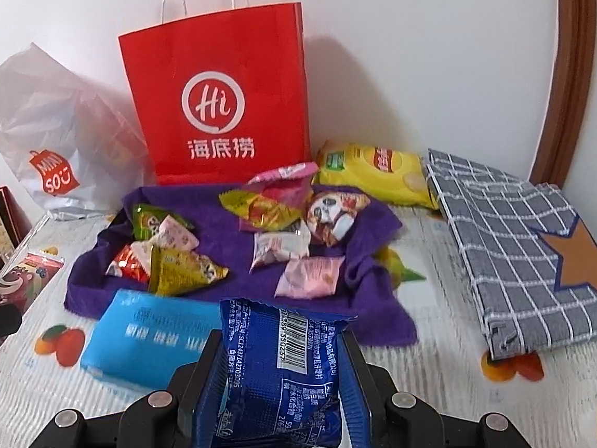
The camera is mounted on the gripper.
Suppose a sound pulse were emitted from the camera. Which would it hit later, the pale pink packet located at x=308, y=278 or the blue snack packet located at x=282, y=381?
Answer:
the pale pink packet
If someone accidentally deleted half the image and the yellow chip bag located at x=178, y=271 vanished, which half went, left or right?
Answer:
left
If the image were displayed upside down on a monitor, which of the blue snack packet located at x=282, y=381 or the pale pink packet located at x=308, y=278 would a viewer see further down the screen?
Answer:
the pale pink packet
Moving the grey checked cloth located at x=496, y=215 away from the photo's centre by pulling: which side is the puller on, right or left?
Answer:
right
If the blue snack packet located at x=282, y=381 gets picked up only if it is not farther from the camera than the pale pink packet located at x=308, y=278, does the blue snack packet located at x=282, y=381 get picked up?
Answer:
yes
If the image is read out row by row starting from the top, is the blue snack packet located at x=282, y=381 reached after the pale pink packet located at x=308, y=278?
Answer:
yes
